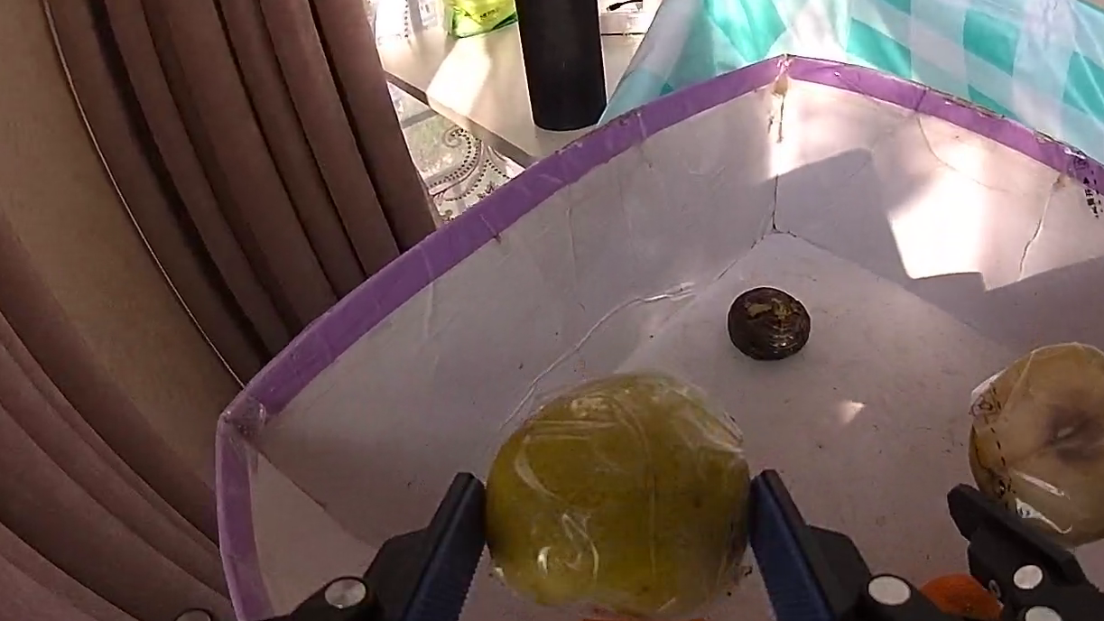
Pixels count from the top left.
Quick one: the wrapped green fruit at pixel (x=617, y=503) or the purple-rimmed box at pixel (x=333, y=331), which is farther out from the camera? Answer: the purple-rimmed box
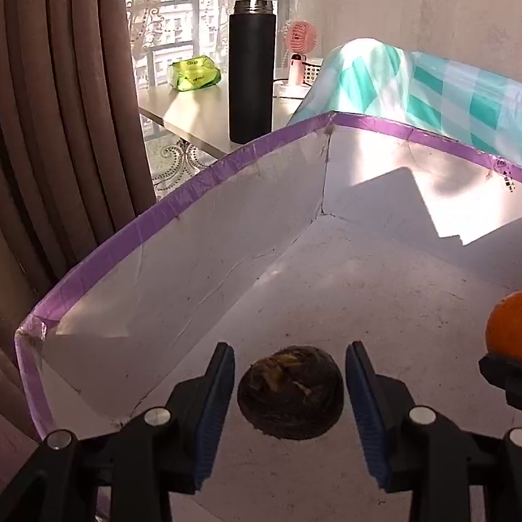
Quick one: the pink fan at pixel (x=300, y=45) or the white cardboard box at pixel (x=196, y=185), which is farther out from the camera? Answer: the pink fan
